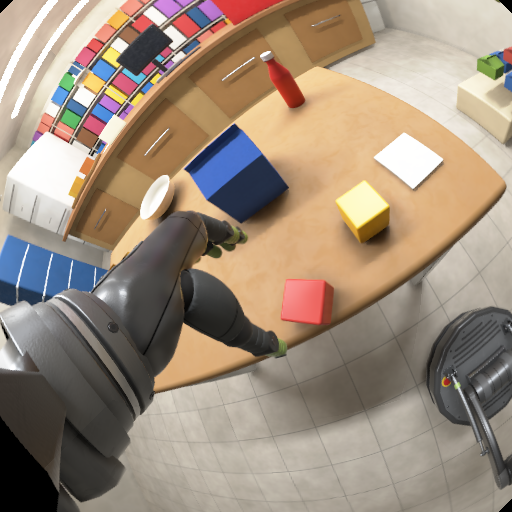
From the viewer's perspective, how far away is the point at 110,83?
2.29 meters

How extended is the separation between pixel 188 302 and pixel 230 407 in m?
1.53

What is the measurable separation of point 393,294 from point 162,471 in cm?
280.1

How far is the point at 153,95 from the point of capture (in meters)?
1.42

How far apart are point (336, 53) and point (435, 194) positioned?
8.751ft

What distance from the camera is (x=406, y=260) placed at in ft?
0.86

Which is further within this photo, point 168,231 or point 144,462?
point 144,462

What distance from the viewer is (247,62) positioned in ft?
4.82

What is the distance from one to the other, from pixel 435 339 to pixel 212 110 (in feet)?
8.65

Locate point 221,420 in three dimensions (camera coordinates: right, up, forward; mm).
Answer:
(-251, -1195, 1209)

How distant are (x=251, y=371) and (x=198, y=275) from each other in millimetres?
1269

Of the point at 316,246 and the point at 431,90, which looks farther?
the point at 431,90

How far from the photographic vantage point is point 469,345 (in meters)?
0.48

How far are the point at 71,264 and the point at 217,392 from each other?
7.463 feet

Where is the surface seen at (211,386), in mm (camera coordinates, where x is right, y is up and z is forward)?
(-329, -965, 1346)

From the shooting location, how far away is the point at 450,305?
735mm

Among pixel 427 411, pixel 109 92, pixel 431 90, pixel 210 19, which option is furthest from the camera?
pixel 109 92

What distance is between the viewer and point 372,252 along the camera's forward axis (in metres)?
0.29

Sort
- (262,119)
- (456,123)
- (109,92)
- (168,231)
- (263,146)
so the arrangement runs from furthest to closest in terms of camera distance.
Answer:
(109,92)
(456,123)
(262,119)
(263,146)
(168,231)

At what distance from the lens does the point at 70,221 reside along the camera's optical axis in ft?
6.68

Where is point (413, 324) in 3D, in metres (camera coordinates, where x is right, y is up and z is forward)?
(0.792, -0.344, 0.826)

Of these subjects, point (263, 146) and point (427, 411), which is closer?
point (263, 146)

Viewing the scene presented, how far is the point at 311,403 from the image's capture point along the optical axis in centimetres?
96.9
